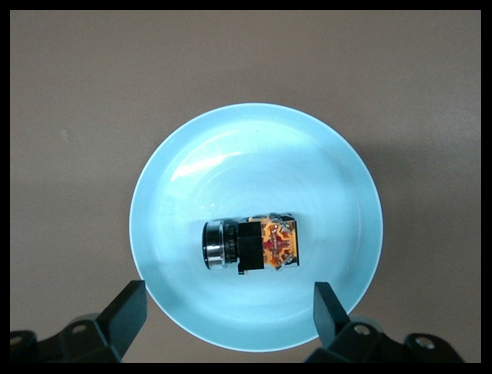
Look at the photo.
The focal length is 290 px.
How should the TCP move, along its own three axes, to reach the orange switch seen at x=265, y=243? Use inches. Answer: 0.9 inches right; 0.8 inches up; 1.5 inches forward
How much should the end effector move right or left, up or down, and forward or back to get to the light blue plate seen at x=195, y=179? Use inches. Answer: 1.2 inches left; 2.6 inches up; 2.5 inches forward
